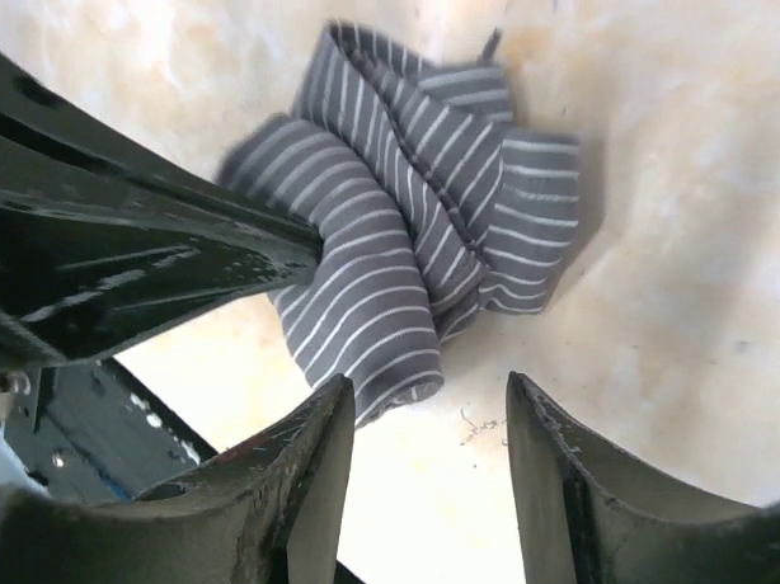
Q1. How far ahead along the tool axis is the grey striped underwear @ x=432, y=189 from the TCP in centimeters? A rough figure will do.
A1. It's 5 centimetres.

